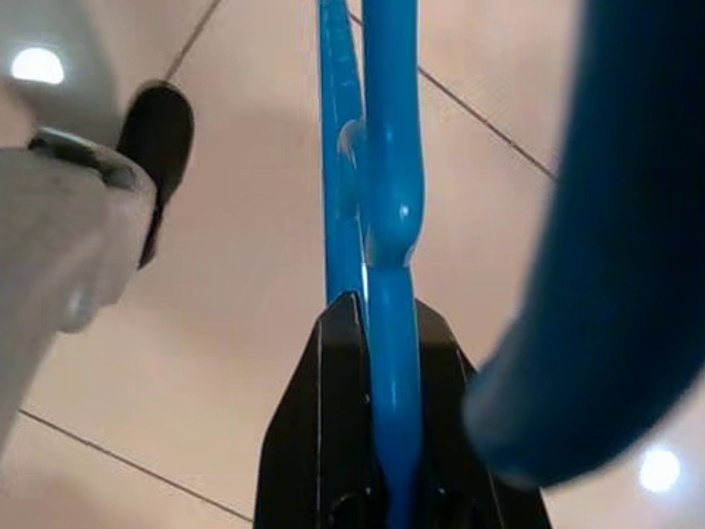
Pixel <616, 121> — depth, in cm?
7.8 cm
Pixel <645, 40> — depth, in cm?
8.1 cm
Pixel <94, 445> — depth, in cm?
69.1 cm
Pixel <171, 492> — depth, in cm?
74.0 cm
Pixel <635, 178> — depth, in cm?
6.4 cm
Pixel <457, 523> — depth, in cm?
6.7 cm
